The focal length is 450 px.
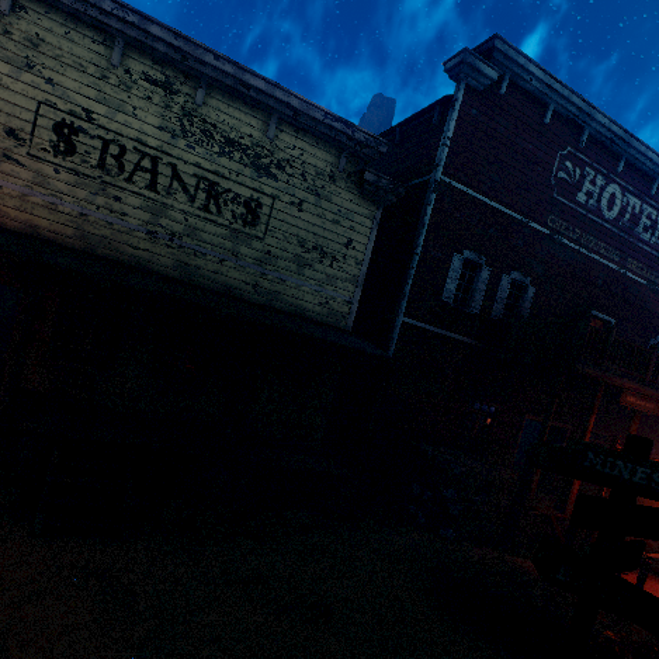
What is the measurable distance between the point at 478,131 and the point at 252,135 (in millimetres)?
6807

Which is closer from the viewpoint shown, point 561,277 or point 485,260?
point 485,260

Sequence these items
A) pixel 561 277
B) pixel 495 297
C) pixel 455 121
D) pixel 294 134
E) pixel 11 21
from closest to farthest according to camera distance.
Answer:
pixel 11 21, pixel 294 134, pixel 455 121, pixel 495 297, pixel 561 277

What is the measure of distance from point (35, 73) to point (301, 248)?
622cm

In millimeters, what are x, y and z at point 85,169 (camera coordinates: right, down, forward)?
(-4918, -3173, 8873)

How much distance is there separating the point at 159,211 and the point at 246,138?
103 inches

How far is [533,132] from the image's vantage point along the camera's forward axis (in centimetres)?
1467

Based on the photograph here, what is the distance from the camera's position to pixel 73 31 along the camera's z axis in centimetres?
871

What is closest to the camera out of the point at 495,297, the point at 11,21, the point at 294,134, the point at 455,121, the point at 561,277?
the point at 11,21

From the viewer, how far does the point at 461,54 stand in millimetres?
12992

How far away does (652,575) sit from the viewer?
1236cm

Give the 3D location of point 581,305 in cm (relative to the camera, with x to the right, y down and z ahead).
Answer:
(841, -71, 1633)

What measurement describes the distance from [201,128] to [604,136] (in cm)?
1307

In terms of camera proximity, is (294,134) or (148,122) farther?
(294,134)

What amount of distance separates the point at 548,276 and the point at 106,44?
44.8ft

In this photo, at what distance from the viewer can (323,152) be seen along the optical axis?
11.3 metres

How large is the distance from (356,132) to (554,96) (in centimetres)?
711

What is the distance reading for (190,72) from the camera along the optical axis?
31.7 ft

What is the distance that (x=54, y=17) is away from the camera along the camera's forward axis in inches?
336

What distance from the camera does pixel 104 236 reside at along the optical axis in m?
9.06

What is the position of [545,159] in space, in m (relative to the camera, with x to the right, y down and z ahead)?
(6.48, -5.08, 15.00)

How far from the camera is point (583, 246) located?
1615 cm
